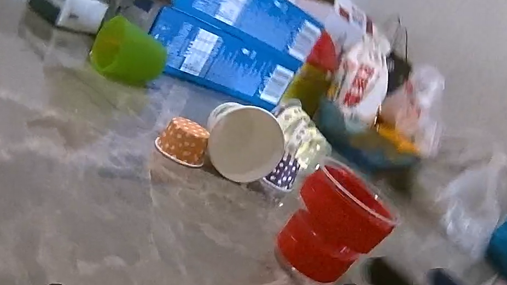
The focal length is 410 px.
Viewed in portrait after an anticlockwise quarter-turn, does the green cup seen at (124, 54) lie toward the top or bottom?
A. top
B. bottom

B. bottom

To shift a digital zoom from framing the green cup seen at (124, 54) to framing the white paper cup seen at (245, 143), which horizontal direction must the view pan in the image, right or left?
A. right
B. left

A. right

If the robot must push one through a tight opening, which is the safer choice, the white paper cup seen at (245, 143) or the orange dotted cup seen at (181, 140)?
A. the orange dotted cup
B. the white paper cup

A. the orange dotted cup

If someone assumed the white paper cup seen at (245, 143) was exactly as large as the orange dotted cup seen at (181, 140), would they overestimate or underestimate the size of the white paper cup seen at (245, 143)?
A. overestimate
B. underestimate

B. underestimate

